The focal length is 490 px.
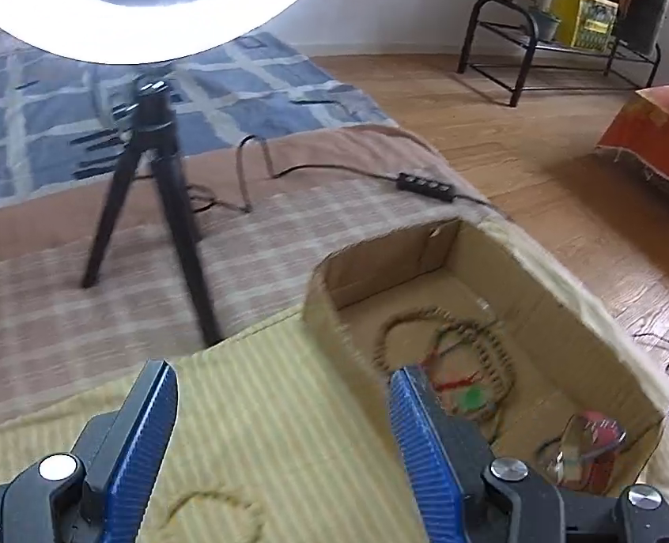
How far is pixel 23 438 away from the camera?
0.877 feet

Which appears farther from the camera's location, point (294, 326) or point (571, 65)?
point (571, 65)

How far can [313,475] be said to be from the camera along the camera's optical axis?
0.30 m

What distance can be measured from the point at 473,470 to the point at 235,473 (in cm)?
24.7

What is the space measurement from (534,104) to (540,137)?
344mm

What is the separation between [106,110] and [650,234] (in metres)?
1.45

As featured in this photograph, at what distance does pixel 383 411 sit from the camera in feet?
0.98

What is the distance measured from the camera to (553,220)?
1.20 metres

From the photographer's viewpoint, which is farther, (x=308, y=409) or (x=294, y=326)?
(x=294, y=326)

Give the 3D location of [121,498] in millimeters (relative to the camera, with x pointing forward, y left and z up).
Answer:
(71, 35, -39)

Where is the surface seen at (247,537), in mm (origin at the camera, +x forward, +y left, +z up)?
(259, 48, -162)

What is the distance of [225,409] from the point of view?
1.055ft

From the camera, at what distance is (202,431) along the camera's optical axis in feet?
1.00

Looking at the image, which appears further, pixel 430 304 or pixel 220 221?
pixel 220 221

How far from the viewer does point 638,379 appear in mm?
315

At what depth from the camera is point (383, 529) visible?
27.8 cm

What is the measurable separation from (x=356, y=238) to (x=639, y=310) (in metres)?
0.88

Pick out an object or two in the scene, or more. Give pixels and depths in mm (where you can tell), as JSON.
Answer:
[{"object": "cream bead bracelet", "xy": [211, 530]}, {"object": "black tripod", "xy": [155, 126], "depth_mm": 282}, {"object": "cardboard box", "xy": [583, 334], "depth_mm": 352}, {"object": "red cord", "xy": [457, 385]}]
